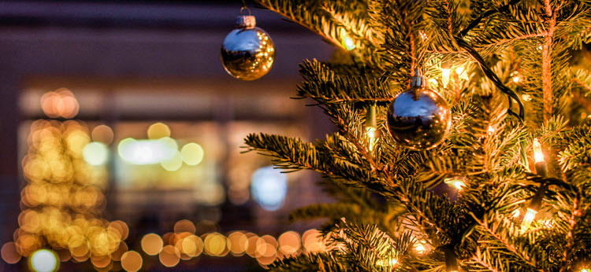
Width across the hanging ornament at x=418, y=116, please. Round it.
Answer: It measures about 2 in.
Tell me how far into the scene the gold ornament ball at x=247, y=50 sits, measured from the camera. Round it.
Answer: Roughly 36 in from the viewpoint.
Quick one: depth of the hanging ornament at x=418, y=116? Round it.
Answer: Roughly 27 in from the viewpoint.
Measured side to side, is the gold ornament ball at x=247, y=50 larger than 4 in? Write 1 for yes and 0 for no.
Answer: 0
